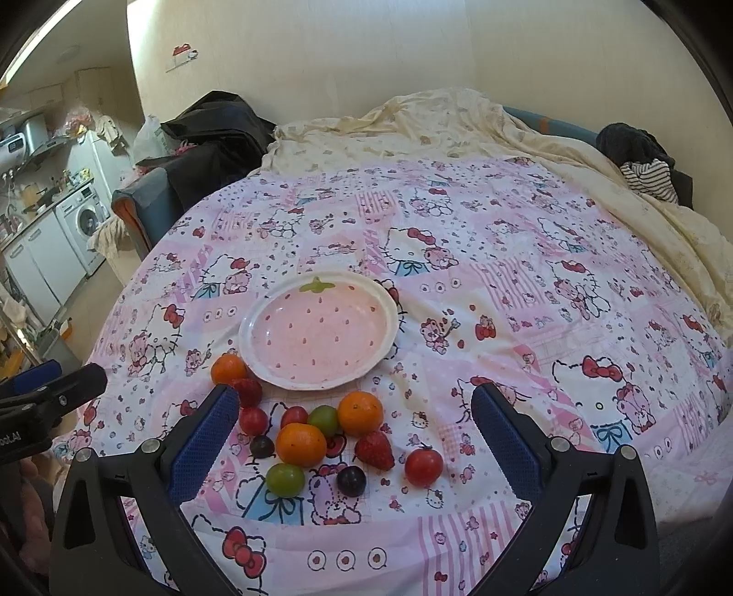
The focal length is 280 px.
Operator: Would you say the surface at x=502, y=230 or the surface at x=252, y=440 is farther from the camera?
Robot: The surface at x=502, y=230.
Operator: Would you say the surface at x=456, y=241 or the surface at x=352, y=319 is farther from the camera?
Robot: The surface at x=456, y=241.
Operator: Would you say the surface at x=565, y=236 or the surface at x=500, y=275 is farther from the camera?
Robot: The surface at x=565, y=236.
